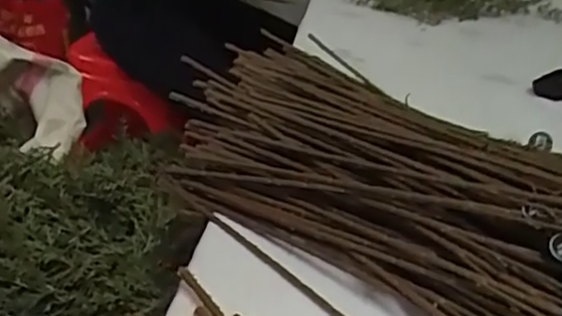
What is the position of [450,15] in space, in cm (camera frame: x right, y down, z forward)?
(31.5, -26.6, 114.8)

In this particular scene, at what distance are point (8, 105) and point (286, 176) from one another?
0.879 m

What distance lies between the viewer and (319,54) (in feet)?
2.796

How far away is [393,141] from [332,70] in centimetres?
27.3

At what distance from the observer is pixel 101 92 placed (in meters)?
1.509

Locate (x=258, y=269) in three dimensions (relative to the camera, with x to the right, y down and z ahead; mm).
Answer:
(-18, 92, 518)

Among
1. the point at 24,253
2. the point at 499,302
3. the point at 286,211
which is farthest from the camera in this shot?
the point at 24,253

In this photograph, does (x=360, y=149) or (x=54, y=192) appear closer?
(x=360, y=149)

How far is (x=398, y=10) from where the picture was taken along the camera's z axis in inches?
46.03

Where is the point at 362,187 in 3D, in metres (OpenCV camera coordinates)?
(0.066, 0.023, 0.500)

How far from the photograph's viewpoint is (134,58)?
1.424 m

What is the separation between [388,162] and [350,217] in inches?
2.31

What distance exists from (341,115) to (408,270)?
0.678 ft

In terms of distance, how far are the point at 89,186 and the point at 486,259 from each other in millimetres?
609

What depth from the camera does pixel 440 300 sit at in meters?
0.445

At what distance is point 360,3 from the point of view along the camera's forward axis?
116.2 cm

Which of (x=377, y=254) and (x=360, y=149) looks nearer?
(x=377, y=254)

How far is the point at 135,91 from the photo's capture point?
1.444 meters

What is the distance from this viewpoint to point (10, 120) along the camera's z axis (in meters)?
1.176

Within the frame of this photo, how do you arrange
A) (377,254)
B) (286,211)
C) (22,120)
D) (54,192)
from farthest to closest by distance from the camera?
1. (22,120)
2. (54,192)
3. (286,211)
4. (377,254)

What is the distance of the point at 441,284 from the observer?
444 mm

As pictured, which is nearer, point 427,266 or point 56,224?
point 427,266

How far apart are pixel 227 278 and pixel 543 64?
0.982 metres
